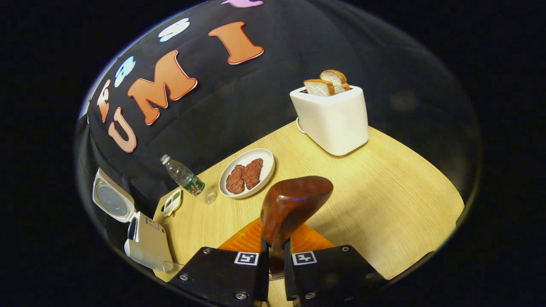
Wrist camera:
Determine whether the spot at pixel (170, 128) is positioned at a distance of less than 50 in from the camera.
Yes
Distance of the spot at pixel (270, 168) relative to the spot at pixel (333, 231)?
9.9 in
What is the distance between the camera and the spot at pixel (347, 116)?
8.9 in
